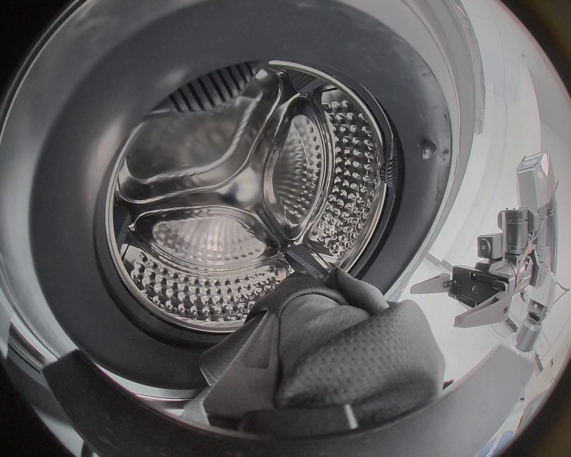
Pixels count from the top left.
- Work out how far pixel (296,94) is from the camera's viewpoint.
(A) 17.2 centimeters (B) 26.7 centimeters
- (B) 26.7 centimeters
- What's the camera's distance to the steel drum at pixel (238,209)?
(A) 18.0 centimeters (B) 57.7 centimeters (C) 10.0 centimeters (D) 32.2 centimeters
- (D) 32.2 centimeters
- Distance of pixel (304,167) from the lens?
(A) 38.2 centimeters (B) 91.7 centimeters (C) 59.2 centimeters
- (A) 38.2 centimeters
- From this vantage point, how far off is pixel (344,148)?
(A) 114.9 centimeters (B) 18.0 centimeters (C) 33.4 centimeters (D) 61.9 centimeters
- (C) 33.4 centimeters
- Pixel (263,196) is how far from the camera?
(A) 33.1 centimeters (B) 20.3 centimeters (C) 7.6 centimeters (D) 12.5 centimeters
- (A) 33.1 centimeters
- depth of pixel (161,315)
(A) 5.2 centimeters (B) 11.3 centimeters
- (B) 11.3 centimeters
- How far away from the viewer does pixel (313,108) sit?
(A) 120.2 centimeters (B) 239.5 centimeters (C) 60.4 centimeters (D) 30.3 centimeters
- (D) 30.3 centimeters
